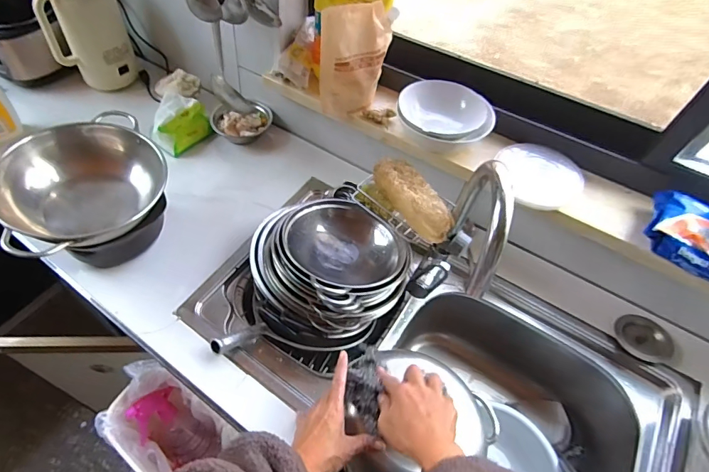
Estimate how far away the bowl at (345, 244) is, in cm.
71.7
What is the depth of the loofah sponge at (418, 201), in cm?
69.1
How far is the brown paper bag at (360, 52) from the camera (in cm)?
76.2
